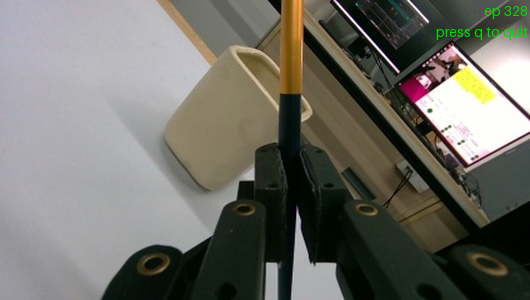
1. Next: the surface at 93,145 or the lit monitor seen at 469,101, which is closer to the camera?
the surface at 93,145
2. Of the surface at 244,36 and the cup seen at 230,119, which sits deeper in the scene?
the surface at 244,36
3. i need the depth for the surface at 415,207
129.3 cm
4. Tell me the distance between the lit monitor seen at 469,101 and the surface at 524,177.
100.2 cm
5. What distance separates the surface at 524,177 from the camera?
189.6 cm
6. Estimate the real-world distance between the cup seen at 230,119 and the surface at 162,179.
7.5 cm
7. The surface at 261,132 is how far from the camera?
20.3 cm
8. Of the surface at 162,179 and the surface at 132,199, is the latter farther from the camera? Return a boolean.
false
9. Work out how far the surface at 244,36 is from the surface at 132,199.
141.5 cm
